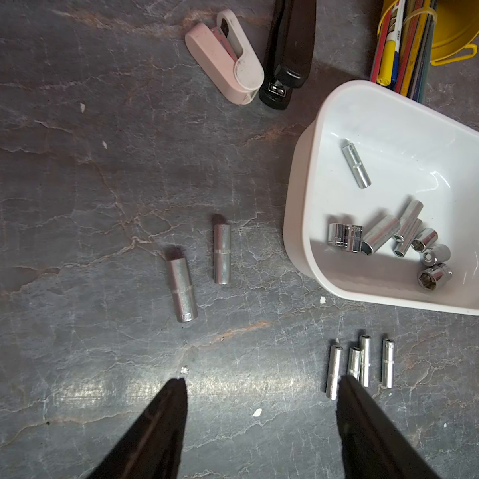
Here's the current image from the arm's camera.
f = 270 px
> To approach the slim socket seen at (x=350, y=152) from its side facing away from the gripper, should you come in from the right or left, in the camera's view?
right
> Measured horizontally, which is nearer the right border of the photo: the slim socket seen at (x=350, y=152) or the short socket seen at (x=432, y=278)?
the short socket
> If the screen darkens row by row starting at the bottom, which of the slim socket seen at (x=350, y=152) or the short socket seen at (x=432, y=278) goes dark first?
the short socket
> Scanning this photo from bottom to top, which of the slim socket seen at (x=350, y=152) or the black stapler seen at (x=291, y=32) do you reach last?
the black stapler
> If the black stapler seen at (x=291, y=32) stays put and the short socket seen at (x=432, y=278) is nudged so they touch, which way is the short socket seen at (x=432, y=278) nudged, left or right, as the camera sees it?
left
